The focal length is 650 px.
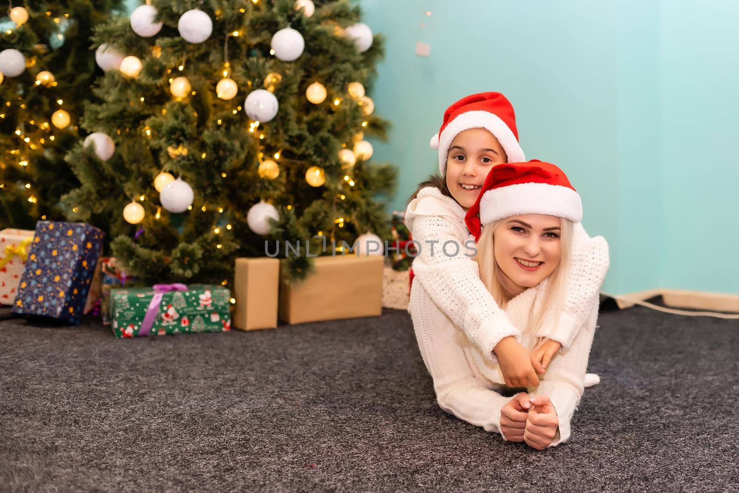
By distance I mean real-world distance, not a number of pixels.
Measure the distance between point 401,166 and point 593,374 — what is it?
1448mm

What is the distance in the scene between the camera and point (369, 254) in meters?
2.38

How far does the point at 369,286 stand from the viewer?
234cm

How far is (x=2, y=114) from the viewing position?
7.97 feet

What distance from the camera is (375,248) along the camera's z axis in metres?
2.38

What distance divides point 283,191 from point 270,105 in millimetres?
297

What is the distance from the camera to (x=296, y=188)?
2.41m

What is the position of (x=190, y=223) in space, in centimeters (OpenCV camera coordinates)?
(-60, -8, 218)

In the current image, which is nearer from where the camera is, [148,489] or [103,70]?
[148,489]

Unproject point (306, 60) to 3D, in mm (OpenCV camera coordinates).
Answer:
(-225, -663, 2332)

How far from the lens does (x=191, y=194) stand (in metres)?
2.07

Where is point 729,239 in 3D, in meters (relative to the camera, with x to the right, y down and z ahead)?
(1.39, -0.03, 2.51)

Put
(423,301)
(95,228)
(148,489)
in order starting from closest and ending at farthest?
(148,489) → (423,301) → (95,228)

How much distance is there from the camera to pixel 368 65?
8.31 ft

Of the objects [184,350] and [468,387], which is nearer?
[468,387]

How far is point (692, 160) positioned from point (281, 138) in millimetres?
1603

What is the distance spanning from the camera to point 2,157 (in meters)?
2.43

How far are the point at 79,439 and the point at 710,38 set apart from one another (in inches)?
98.5

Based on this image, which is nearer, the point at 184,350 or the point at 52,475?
the point at 52,475

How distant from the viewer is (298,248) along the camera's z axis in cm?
217

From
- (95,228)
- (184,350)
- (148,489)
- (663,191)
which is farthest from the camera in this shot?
(663,191)

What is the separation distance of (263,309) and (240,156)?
503 mm

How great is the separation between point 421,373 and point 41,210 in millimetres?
1667
